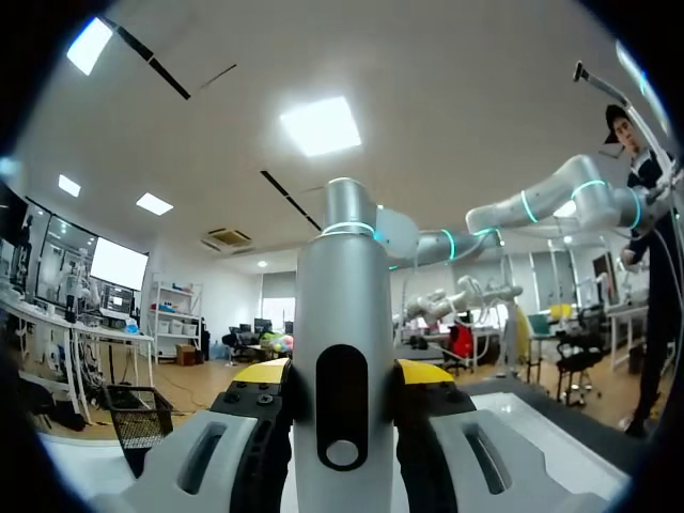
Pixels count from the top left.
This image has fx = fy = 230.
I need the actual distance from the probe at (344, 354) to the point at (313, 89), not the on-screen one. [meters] About 1.969m.
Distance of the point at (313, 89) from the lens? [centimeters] About 139.6cm.
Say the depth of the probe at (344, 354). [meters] About 0.082m.
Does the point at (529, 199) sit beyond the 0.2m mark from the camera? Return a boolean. True
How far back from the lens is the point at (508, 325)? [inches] About 65.1in.
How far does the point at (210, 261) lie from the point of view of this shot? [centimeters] About 464.3cm.
